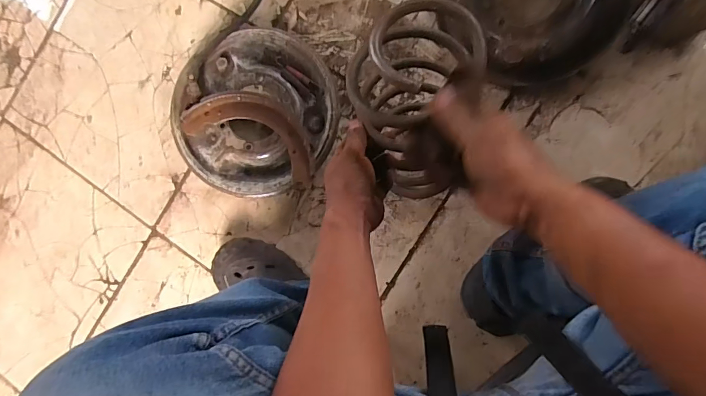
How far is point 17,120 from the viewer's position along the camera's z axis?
0.792m

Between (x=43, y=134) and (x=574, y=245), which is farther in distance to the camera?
(x=43, y=134)

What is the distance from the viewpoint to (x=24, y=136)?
0.789 m

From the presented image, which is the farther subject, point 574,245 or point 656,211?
point 656,211

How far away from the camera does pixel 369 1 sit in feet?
2.247

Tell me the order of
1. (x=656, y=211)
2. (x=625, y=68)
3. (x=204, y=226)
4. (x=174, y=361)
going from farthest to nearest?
(x=204, y=226) → (x=625, y=68) → (x=656, y=211) → (x=174, y=361)

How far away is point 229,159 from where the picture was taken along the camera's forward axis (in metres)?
0.682

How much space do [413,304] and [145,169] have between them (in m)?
0.533

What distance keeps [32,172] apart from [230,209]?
1.331ft

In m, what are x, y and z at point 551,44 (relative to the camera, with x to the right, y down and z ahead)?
(0.297, -0.231, 0.620)

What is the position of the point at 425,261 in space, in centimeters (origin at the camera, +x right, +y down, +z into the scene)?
(11.7, 10.2, 66.4)

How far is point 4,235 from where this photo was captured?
789 mm

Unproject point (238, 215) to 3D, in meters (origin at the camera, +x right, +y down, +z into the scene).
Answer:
(-0.197, 0.031, 0.713)

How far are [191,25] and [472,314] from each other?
0.683 m

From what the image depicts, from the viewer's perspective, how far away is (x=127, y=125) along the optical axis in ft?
2.495

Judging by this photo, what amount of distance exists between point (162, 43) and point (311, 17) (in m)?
0.277

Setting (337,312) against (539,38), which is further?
(539,38)

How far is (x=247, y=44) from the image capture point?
0.669 m

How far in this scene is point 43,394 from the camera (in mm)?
245

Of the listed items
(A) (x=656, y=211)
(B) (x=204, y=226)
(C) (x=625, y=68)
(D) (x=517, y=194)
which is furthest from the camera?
(B) (x=204, y=226)

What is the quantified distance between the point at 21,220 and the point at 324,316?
2.497 feet

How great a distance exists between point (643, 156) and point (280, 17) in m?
0.616

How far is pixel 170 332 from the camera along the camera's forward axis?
314 mm
